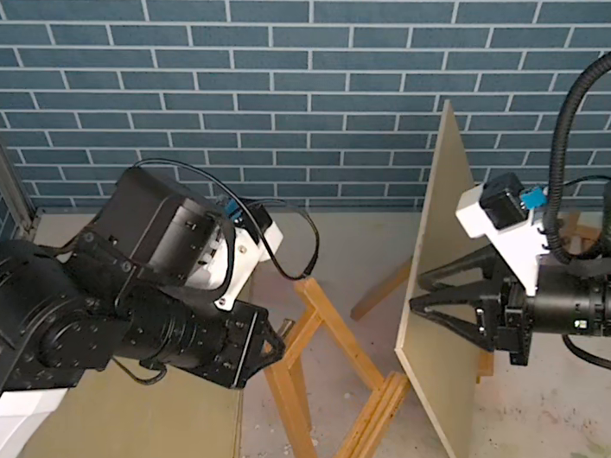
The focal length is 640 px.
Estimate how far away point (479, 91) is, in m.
1.062
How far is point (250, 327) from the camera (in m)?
0.477
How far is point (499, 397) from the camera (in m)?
0.984
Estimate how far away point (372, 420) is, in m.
0.731
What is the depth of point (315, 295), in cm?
61.5
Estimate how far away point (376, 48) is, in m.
1.003
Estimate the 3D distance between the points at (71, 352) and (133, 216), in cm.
9.0
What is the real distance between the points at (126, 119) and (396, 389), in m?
0.679
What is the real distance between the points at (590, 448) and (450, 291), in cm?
56.0
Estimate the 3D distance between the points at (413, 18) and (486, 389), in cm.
57.7
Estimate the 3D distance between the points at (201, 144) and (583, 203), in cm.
75.4
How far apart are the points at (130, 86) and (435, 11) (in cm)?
50.3
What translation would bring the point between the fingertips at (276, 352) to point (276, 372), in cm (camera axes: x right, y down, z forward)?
0.1, 1.8, 0.2
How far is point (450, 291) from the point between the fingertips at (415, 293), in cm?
5.0
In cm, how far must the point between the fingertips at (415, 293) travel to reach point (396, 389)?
21.2
